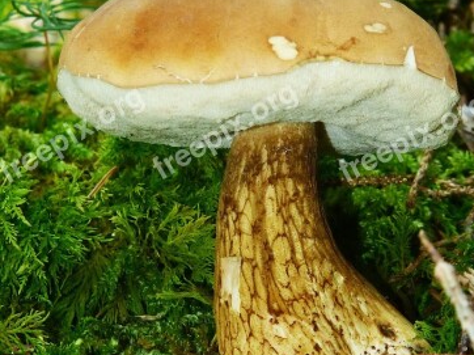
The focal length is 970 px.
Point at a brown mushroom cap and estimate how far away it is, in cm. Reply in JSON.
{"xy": [255, 59], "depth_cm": 21.9}
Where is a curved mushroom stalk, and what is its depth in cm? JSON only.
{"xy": [304, 325], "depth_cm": 25.5}
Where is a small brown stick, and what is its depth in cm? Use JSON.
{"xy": [424, 189], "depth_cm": 29.1}
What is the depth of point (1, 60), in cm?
36.2
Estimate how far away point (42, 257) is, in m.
0.28
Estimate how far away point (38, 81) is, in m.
0.35
